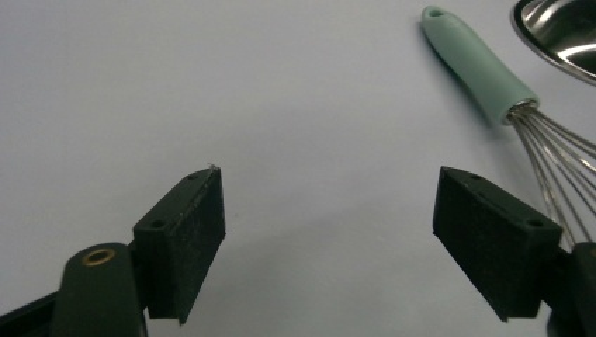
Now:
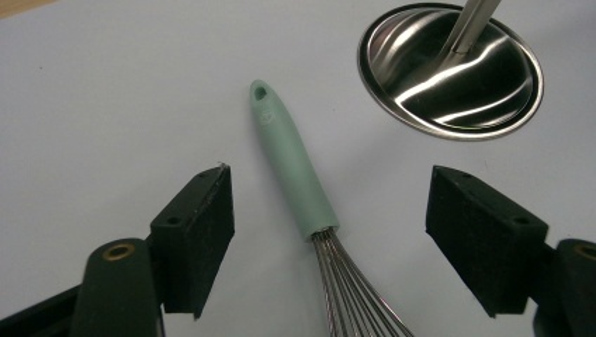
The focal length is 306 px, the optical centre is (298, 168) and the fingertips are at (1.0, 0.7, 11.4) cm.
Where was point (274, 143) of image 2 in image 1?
[459, 43]
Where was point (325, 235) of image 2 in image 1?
[520, 111]
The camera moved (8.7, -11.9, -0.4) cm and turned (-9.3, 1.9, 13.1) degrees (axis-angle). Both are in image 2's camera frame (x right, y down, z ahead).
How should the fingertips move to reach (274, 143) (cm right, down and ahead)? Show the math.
Same point in image 1: (459, 43)
Lens distortion: small
With the camera's turn undone = (459, 43) rotated by (9.3, -1.9, -13.1) degrees = (420, -53)
Shift in y = -53 − 143 = -196 px
Pixels from centre = -53 − 168 = -221 px
Depth = (focal length × move down − pixels from centre × move ahead) ÷ shift = (306 × (-11.9) − (-221) × (-0.4)) ÷ (-196) = (-3641.4 − 88.4) ÷ (-196) = -3729.8 ÷ (-196) = 19.0 cm
Right of the camera = (x − centre x) × depth ÷ focal length = (274 − 298) × 19.0 ÷ 306 = -1.5 cm
Down from the camera = (y − centre y) × depth ÷ focal length = (143 − 168) × 19.0 ÷ 306 = -1.6 cm
From the fingertips = (right, down, depth) − fingertips = (-1.5, -1.6, 19.0) − (1.0, 0.7, 11.4) = (-2.5, -2.3, 7.6) cm
Between the fingers? no
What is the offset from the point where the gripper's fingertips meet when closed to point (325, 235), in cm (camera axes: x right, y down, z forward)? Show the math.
Same point in image 1: (520, 111)
Lens distortion: small
With the camera's turn undone = (520, 111) rotated by (9.3, -1.9, -13.1) degrees = (492, 9)
Shift in y = 9 − 235 = -226 px
Pixels from centre = 9 − 168 = -159 px
Depth = (focal length × move down − pixels from centre × move ahead) ÷ shift = (306 × (-11.9) − (-159) × (-0.4)) ÷ (-226) = (-3641.4 − 63.6) ÷ (-226) = -3705 ÷ (-226) = 16.4 cm
Right of the camera = (x − centre x) × depth ÷ focal length = (325 − 298) × 16.4 ÷ 306 = 1.4 cm
Down from the camera = (y − centre y) × depth ÷ focal length = (235 − 168) × 16.4 ÷ 306 = 3.6 cm
From the fingertips = (right, down, depth) − fingertips = (1.4, 3.6, 16.4) − (1.0, 0.7, 11.4) = (0.4, 2.9, 5.0) cm
Between the fingers? no
